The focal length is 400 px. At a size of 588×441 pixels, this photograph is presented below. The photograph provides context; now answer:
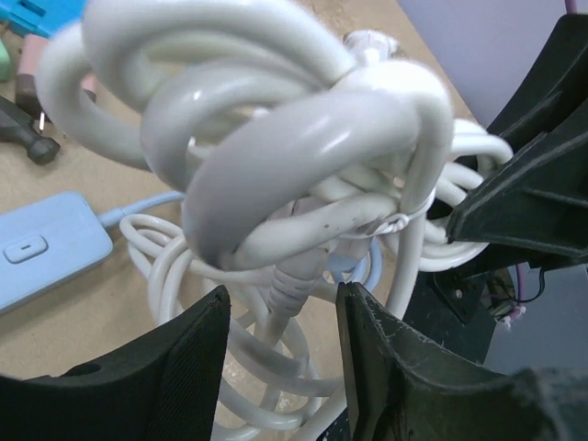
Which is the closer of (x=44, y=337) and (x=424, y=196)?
(x=424, y=196)

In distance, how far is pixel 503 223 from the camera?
0.159m

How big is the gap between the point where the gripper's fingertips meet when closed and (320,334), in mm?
188

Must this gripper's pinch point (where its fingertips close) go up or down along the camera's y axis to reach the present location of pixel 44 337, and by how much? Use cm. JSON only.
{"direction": "down", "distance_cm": 3.9}

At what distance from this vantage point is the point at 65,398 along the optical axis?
0.151ft

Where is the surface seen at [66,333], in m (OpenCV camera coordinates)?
(-0.128, 0.064, 0.226)

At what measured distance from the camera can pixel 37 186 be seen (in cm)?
24.2

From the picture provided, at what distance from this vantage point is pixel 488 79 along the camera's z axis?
2.042 feet

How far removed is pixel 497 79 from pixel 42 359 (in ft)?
2.232

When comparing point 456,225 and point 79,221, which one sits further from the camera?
point 79,221

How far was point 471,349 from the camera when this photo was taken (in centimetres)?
41.5

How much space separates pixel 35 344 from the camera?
21.7cm

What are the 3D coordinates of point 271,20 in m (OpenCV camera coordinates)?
(-0.004, -0.036, 0.072)

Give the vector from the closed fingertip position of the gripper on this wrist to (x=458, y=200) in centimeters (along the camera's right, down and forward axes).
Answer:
(6.5, -3.3, 0.1)

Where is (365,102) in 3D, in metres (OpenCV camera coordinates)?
(0.013, -0.022, 0.074)

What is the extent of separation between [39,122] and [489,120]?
645 millimetres

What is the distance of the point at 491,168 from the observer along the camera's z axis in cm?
15.3

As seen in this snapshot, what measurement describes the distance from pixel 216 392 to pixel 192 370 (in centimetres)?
3.3

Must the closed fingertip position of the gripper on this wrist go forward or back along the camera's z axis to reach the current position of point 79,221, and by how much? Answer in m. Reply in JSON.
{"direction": "forward", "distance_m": 0.073}

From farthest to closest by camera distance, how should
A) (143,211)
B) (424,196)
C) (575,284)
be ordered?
1. (575,284)
2. (143,211)
3. (424,196)

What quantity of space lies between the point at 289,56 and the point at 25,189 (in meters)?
0.226

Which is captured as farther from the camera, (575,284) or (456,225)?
(575,284)

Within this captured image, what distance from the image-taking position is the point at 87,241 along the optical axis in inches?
8.67

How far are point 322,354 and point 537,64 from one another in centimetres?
24.5

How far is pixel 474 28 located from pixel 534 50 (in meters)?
0.093

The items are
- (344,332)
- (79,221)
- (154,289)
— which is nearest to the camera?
(344,332)

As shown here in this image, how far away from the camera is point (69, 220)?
0.219 m
